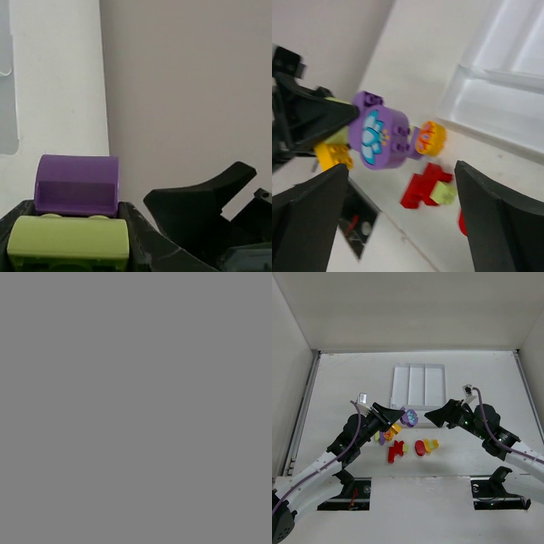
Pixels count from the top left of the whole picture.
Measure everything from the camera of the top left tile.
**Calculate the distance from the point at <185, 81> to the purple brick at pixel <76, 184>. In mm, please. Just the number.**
702

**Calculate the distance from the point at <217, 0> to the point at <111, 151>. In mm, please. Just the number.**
388

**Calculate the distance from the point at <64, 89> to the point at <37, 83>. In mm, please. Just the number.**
87

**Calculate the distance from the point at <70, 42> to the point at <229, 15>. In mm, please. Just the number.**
352

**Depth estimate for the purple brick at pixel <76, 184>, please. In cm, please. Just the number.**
13.9

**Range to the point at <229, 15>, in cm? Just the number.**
80.4

